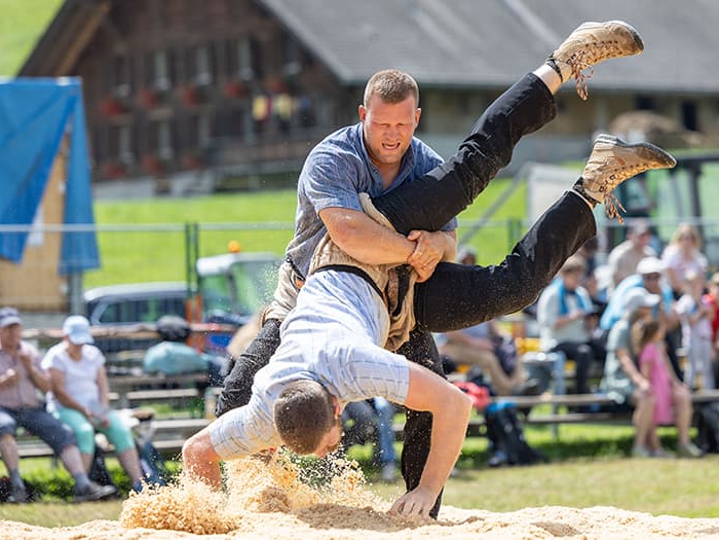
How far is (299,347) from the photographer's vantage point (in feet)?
19.3

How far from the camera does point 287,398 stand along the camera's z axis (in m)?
5.59

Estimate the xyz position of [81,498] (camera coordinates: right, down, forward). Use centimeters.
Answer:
(-209, 172, 1023)

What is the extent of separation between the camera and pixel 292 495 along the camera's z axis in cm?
673

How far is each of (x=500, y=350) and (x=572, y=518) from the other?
722 centimetres

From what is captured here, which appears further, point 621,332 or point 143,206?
point 143,206

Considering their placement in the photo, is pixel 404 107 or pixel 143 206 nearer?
pixel 404 107

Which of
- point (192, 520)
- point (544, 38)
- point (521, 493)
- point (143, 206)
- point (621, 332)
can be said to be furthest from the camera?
point (544, 38)

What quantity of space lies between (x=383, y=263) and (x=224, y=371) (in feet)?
6.08

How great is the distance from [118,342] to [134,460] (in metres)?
2.31

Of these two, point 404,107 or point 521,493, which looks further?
point 521,493

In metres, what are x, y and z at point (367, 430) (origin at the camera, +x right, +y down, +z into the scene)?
(0.06, 1.25, 10.59)

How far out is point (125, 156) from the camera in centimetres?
4859

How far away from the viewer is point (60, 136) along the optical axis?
610 inches

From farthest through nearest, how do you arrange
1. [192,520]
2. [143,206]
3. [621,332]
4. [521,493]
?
[143,206], [621,332], [521,493], [192,520]

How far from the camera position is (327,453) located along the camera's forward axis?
5.77 metres

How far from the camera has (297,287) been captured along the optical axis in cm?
664

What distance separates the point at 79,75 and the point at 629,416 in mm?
37291

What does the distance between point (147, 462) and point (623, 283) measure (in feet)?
19.1

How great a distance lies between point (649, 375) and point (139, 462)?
18.1ft

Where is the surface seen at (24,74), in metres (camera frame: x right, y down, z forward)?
(-10.85, -6.31, 44.02)

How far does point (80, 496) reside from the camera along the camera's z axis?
403 inches

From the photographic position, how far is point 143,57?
4717 cm
